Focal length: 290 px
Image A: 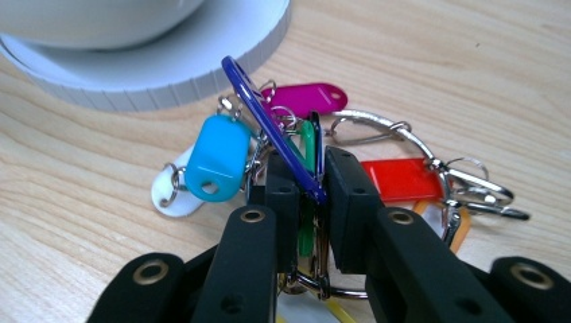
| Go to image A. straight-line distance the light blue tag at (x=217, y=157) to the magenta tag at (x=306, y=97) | 5.5 cm |
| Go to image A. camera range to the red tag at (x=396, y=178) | 12.1 cm |
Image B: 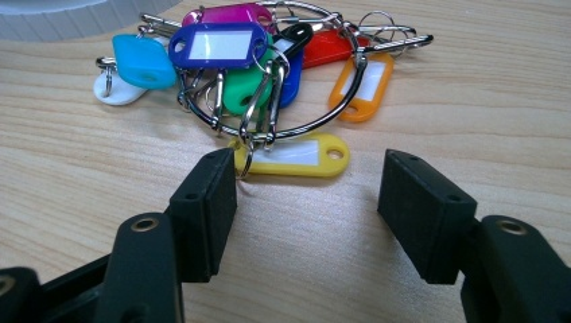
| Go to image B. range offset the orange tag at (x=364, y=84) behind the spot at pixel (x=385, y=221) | 2.8 cm |
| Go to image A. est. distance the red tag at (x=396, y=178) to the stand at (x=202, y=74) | 10.0 cm |
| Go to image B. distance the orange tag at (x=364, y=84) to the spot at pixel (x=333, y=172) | 4.7 cm |
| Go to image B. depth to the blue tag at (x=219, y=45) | 12.2 cm |
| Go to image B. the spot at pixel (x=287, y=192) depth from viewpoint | 11.1 cm |
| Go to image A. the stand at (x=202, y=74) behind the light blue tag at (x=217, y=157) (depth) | 4.4 cm |
